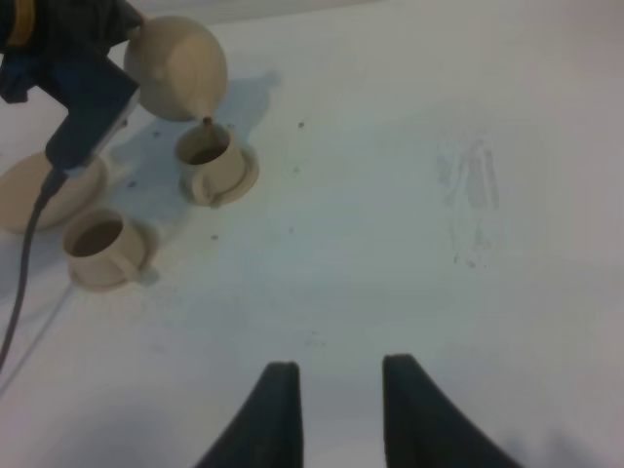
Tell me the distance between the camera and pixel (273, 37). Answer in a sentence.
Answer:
By my estimate, pixel (273, 37) is 70.1 centimetres from the camera.
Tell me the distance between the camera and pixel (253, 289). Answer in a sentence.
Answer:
By my estimate, pixel (253, 289) is 46.5 centimetres from the camera.
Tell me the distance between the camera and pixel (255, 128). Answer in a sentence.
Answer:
By my estimate, pixel (255, 128) is 59.6 centimetres from the camera.
